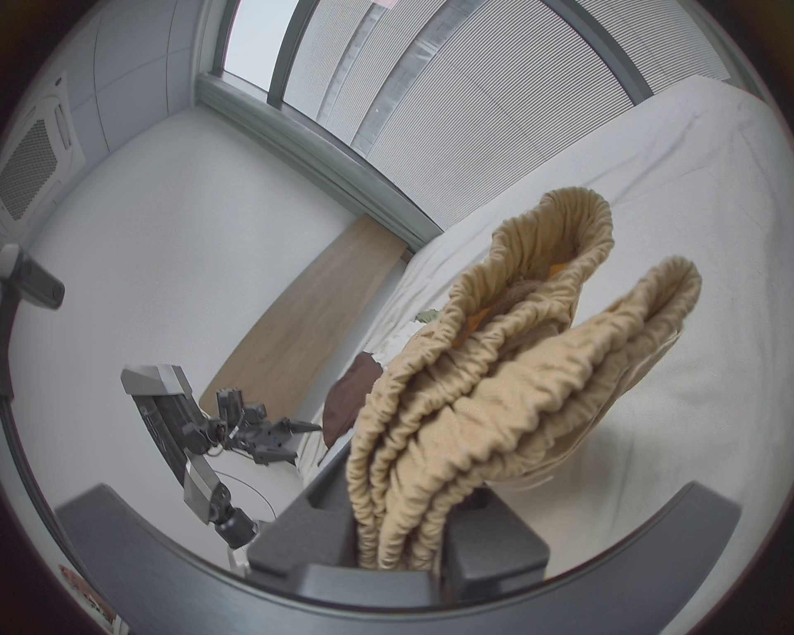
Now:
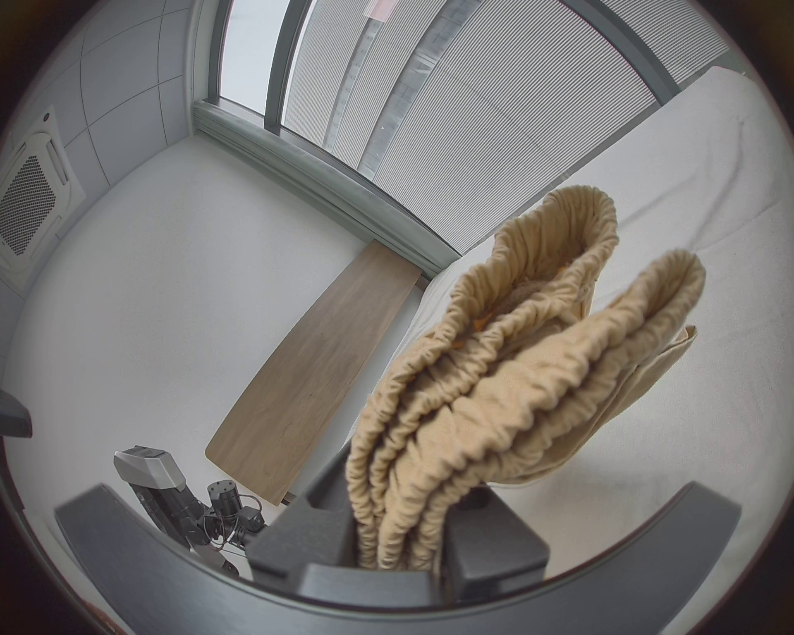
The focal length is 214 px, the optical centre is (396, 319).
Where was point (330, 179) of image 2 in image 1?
[327, 154]
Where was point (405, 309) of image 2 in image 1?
[390, 278]
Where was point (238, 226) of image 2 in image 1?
[238, 193]
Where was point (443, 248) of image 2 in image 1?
[428, 224]
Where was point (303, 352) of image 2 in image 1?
[296, 309]
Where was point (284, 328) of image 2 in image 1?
[278, 288]
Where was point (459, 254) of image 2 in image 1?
[442, 230]
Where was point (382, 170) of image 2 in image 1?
[375, 148]
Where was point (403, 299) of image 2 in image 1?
[389, 267]
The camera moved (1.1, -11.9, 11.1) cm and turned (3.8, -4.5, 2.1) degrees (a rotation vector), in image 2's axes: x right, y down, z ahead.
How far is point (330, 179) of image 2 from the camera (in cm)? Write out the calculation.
Match in image 1: (327, 154)
Lens distortion: too large to triangulate
Depth by eye ≈ 106.8 cm
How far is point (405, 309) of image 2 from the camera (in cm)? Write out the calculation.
Match in image 1: (390, 278)
Lens distortion: small
With the camera's turn undone = (390, 278) rotated by (-3.8, 4.5, -2.1) degrees = (406, 292)
Disparity in y = 292 - 309 = -17 px
Pixels from centre = 292 - 319 = -27 px
Depth = (focal length · move down - pixels from centre · move ahead) / disparity = (214 · (-11.9) - (-27) · 11.1) / (-17) = (-2546.6 - (-299.7)) / (-17) = -2246.9 / (-17) = 132.2 cm
